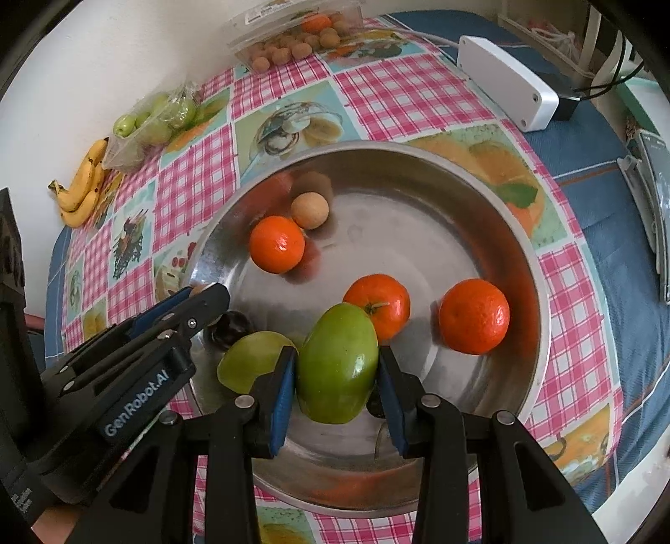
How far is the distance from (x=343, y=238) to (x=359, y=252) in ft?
0.048

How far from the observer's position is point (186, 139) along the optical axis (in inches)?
9.96

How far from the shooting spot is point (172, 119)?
0.768ft

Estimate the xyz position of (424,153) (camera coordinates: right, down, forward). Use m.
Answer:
(0.055, -0.081, 0.133)

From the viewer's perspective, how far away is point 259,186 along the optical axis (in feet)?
0.534

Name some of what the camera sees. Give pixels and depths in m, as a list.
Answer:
- bowl [277, 244]: 0.150 m
- big green fruit [337, 362]: 0.102 m
- tan round fruit [310, 210]: 0.160 m
- pale green fruit [251, 362]: 0.137 m
- dark plum [228, 329]: 0.160 m

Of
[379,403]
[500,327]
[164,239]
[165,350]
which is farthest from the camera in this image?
[164,239]

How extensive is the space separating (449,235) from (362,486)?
0.542 feet

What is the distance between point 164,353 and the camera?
7.4cm

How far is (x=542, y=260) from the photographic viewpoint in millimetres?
131

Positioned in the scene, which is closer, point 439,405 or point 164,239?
point 439,405

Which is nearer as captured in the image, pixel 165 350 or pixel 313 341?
pixel 165 350

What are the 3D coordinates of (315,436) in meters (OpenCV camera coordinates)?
(-0.012, 0.099, 0.150)

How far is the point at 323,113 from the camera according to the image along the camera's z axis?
200 millimetres

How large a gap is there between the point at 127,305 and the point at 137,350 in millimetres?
223

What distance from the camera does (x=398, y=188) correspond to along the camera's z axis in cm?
15.7

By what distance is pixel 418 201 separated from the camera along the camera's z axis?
6.06 inches

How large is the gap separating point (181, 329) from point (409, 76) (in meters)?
0.287
